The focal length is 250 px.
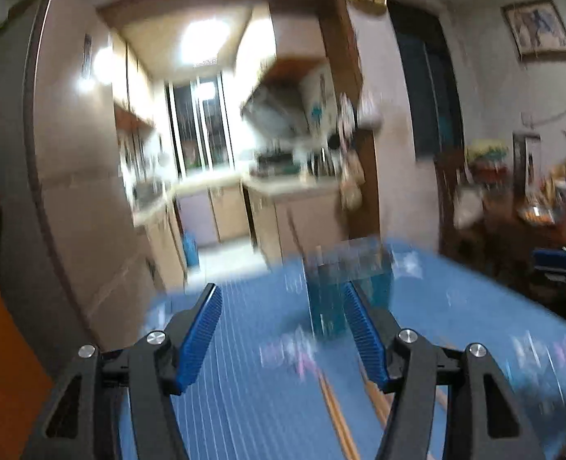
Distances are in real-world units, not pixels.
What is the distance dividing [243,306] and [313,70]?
6.007 feet

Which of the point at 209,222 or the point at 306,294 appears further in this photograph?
the point at 209,222

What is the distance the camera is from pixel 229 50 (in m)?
2.33

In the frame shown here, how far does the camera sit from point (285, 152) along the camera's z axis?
2.13 metres

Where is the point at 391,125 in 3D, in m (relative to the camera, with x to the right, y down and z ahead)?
(0.663, -0.635, 1.347)

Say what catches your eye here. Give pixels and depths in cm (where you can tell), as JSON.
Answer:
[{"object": "holder", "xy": [335, 291], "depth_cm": 37.4}, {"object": "cluttered sideboard", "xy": [527, 209]}]

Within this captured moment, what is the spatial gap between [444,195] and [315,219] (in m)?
0.99

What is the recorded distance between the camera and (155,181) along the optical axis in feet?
8.76

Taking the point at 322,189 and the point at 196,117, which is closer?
the point at 322,189

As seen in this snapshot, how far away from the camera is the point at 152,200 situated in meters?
2.40

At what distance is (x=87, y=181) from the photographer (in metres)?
0.62

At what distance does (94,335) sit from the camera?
515mm

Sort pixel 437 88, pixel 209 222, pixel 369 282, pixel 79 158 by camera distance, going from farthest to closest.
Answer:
pixel 209 222, pixel 437 88, pixel 79 158, pixel 369 282

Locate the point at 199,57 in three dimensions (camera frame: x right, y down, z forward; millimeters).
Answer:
(-981, -2024, 2351)

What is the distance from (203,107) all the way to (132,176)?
1.32 m

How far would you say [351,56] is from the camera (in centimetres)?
117.0

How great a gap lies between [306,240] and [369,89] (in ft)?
3.43

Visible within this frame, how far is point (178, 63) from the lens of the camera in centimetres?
232.0
